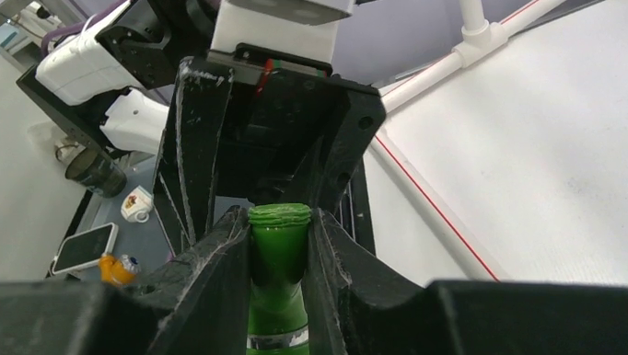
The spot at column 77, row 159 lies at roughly 77.1 cm from the camera.
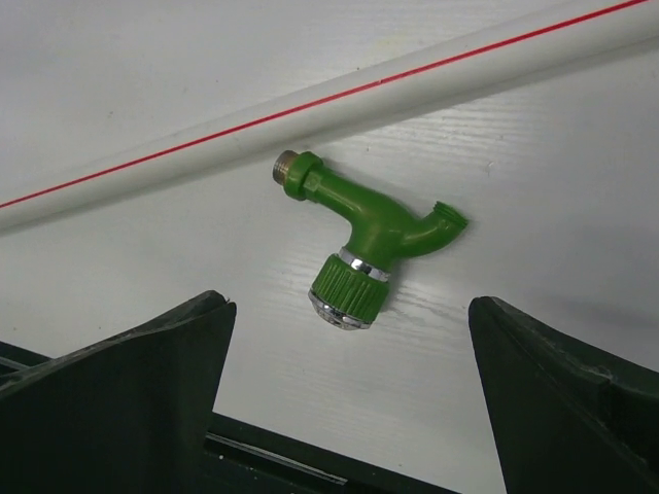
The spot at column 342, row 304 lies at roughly 22.8 cm from the camera.
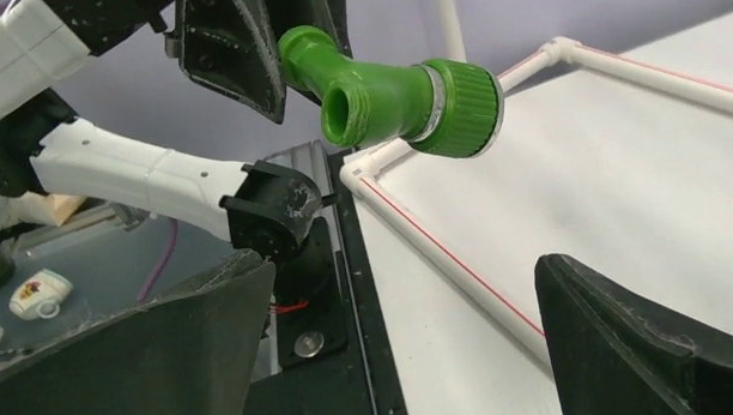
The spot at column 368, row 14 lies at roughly 69.1 cm from the camera.
